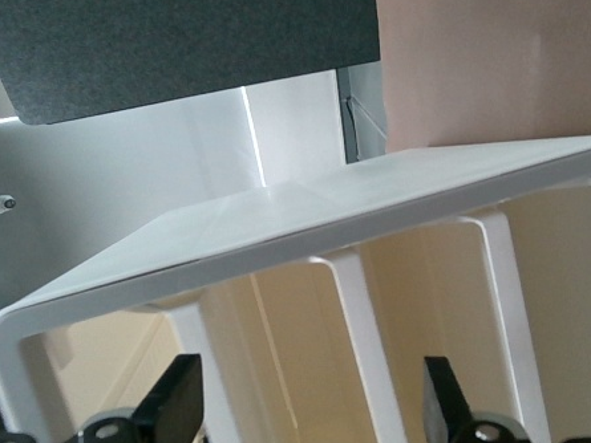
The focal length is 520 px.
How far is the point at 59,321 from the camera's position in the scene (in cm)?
20.2

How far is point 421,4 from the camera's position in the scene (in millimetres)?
468

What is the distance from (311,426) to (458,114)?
375 mm

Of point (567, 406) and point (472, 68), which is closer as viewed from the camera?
point (567, 406)

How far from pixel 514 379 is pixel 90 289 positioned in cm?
18.3

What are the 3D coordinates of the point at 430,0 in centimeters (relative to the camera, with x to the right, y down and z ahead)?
(12.2, -19.9, 44.6)

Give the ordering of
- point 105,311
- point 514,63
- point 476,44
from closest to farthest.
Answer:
point 105,311 → point 514,63 → point 476,44

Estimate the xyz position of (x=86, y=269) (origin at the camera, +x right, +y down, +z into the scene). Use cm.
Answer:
(-9.5, 2.2, 24.7)

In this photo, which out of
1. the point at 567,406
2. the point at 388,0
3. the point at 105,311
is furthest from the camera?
the point at 388,0

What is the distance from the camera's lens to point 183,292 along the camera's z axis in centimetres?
20.3

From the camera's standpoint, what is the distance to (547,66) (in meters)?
0.30

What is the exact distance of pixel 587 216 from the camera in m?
0.25

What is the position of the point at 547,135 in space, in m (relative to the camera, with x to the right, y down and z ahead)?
(0.164, -0.056, 0.318)

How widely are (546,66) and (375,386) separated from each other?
8.76 inches

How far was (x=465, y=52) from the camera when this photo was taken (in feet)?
1.33

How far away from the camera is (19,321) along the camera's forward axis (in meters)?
0.20

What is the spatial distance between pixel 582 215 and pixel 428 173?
8.2 centimetres

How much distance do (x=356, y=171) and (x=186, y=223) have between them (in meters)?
0.15

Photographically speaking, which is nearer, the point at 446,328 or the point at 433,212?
the point at 433,212

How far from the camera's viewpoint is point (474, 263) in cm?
23.1

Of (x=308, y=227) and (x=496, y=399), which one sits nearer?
(x=308, y=227)

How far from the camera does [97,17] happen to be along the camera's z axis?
242.2cm
